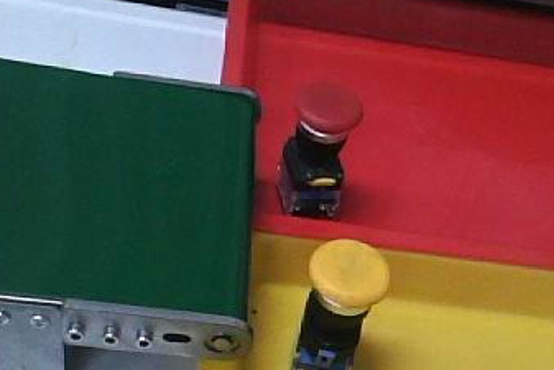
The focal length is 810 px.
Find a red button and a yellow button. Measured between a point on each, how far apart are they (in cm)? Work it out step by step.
Red button: at (327, 106), depth ≈ 43.2 cm
Yellow button: at (349, 270), depth ≈ 36.2 cm
Difference across the image ≈ 8.8 cm
Depth difference = 43.2 - 36.2 = 7.0 cm
Total distance = sqrt(difference across the image^2 + depth difference^2) = sqrt(8.8^2 + 7.0^2) = 11.2 cm
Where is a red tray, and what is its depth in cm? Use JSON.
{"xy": [521, 138], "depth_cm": 56.3}
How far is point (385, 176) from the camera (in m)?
0.52
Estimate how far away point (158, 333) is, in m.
0.34
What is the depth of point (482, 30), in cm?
59.7
